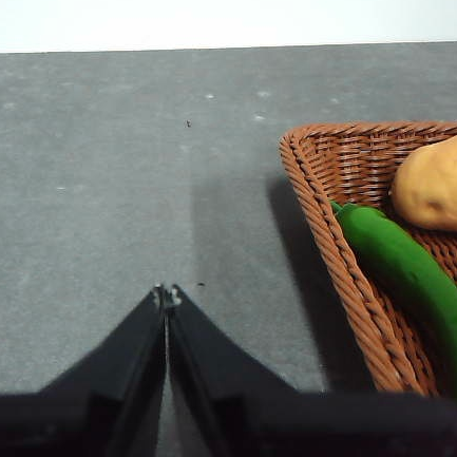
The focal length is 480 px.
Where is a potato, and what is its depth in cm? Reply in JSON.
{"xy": [453, 186], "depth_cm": 29.1}
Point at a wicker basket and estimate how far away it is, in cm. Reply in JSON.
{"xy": [317, 192], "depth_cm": 27.7}
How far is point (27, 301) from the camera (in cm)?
29.8
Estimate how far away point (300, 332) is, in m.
0.273
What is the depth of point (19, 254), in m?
0.335
